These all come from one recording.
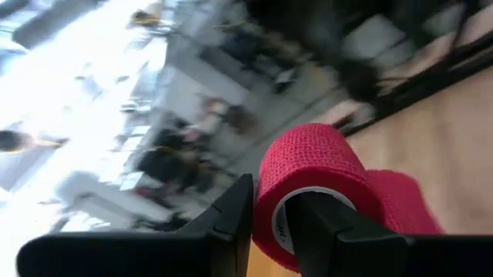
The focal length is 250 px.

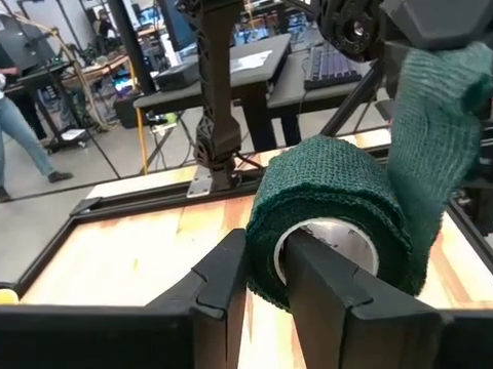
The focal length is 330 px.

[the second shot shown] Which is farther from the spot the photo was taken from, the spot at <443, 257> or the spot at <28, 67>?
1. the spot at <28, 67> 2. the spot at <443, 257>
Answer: 1. the spot at <28, 67>
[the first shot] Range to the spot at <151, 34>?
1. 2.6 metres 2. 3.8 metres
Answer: 2. 3.8 metres
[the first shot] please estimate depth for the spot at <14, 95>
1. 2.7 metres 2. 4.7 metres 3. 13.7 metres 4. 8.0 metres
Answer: 1. 2.7 metres
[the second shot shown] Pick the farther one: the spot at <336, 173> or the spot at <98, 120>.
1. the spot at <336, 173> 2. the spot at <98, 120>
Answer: 2. the spot at <98, 120>
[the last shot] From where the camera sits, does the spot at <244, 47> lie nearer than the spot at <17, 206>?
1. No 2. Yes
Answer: 2. Yes
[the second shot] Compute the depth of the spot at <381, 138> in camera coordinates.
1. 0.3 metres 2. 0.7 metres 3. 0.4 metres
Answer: 2. 0.7 metres
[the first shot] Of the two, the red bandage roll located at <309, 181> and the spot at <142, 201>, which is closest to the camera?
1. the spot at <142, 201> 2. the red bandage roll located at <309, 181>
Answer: 2. the red bandage roll located at <309, 181>
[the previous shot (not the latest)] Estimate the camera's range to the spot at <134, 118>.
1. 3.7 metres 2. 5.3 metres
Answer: 1. 3.7 metres
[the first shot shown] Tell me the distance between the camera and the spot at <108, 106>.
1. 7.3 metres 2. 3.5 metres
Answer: 2. 3.5 metres
